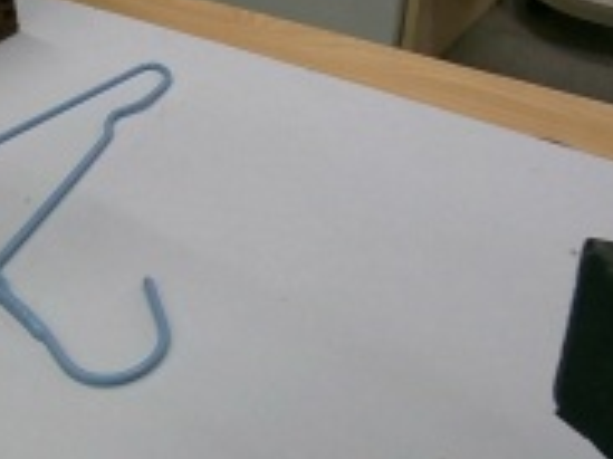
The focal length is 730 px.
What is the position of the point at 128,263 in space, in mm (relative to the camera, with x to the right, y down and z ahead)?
(-84, 16, 338)

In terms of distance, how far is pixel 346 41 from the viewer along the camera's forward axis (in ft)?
1.822

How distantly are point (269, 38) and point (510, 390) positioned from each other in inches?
13.65

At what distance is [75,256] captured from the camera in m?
0.338

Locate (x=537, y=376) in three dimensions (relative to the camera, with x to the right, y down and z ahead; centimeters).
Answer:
(8.6, 5.7, 30.4)

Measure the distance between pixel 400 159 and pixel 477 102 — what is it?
0.318ft

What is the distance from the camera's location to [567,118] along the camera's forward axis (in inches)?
18.58

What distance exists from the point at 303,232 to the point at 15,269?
0.140 meters

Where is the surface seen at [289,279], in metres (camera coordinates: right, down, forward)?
(-0.009, 0.023, 0.336)

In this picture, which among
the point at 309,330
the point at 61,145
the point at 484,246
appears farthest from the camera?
the point at 61,145

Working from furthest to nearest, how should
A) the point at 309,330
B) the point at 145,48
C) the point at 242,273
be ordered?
the point at 145,48
the point at 242,273
the point at 309,330

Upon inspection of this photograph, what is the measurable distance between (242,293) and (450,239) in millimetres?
104

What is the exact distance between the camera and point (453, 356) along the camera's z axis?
0.309 meters

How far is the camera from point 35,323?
0.301 meters

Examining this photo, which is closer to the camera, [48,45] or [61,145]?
[61,145]

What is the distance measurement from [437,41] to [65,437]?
1555mm

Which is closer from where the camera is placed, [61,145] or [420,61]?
[61,145]

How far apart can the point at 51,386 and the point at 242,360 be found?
0.256ft

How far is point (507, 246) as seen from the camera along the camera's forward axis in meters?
0.362

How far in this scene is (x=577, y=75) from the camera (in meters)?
1.690

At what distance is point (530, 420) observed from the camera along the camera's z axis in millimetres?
287

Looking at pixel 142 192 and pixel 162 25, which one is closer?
pixel 142 192

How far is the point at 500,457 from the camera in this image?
0.274m
